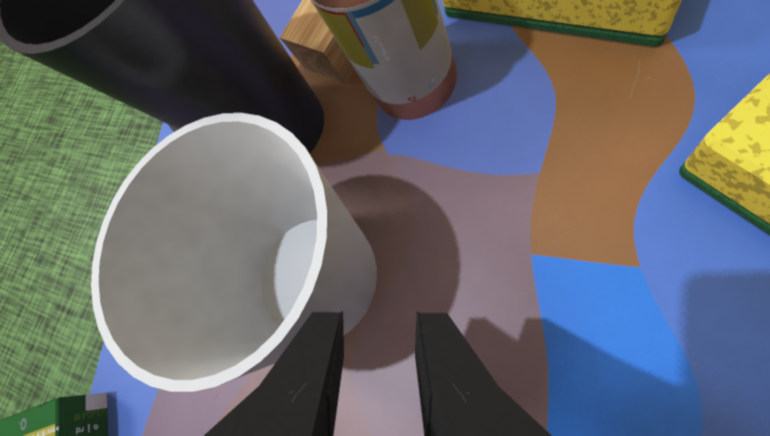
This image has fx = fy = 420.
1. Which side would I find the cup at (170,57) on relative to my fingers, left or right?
From what I can see, left.
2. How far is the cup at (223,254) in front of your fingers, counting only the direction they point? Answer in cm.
Approx. 7.9cm.
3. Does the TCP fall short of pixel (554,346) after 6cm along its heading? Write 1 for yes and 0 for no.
0
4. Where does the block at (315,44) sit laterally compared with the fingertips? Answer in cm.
Approximately 3.1cm to the left.
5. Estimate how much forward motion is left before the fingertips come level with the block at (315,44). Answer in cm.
Something like 13.0cm.
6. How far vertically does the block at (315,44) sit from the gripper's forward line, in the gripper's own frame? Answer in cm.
Estimate: 7.5cm up.
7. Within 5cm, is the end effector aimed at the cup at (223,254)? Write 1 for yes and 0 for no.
0
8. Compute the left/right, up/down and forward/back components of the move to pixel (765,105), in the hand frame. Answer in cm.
It needs 12.0cm to the right, 5.2cm up and 4.4cm forward.
